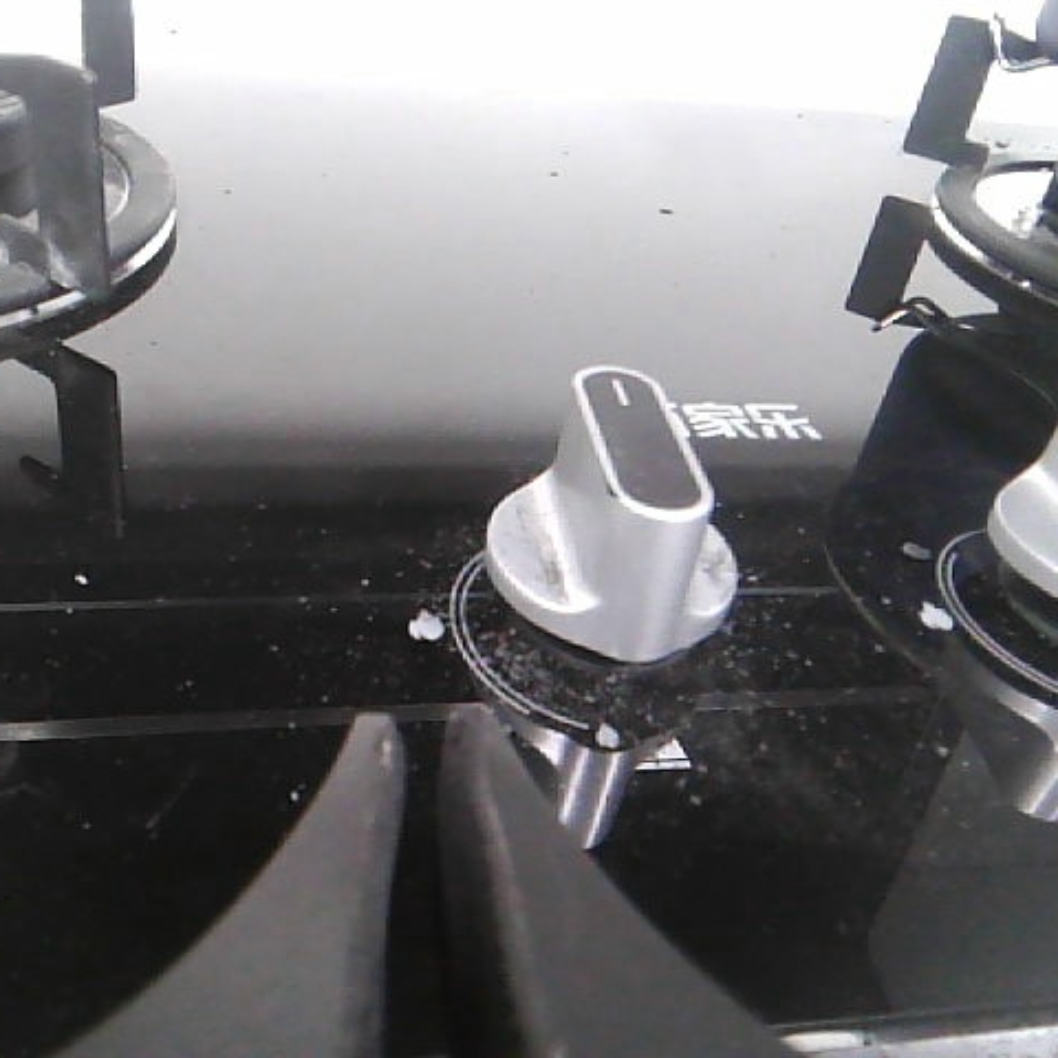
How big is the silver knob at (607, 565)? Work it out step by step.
True span ≈ 3.7 cm
Edges: (565, 637), (685, 437)
Span in the image = √((685 − 565)² + (637 − 437)²) = 233 px
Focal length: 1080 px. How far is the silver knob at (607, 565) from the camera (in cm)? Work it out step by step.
Distance = focal length × true span / span in the image = 1080 × 3.7 / 233 = 17.2 cm
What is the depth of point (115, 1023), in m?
0.062
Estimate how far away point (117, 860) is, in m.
0.147
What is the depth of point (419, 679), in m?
0.180
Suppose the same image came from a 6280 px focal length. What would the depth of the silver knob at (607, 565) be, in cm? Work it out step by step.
Distance = focal length × true span / span in the image = 6280 × 3.7 / 233 = 99.7 cm
